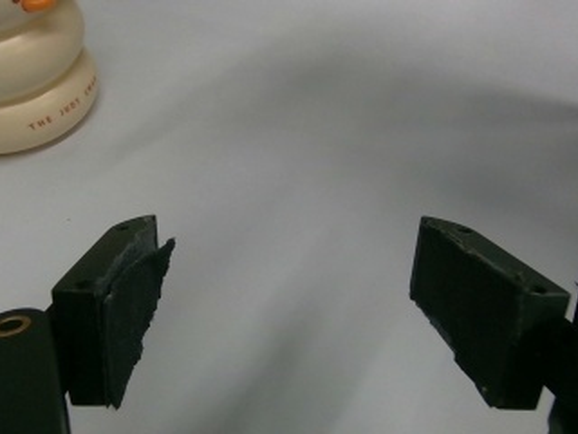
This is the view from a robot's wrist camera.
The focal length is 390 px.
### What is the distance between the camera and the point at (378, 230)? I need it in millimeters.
217 mm

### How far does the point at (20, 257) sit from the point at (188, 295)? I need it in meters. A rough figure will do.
0.08 m

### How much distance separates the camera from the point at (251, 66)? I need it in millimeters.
289 mm

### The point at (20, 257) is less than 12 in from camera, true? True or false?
true

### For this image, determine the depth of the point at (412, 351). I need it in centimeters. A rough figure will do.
18 cm

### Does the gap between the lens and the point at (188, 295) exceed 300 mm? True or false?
false

